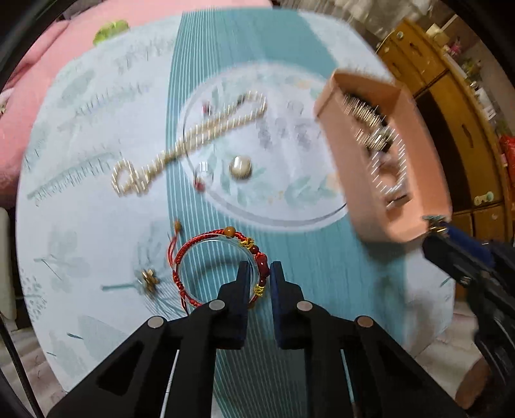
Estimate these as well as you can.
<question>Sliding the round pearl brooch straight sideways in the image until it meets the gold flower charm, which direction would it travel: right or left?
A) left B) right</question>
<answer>A</answer>
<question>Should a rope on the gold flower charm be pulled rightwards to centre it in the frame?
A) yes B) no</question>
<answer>A</answer>
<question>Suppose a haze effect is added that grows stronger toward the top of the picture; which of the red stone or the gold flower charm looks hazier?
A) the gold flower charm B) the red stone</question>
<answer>B</answer>
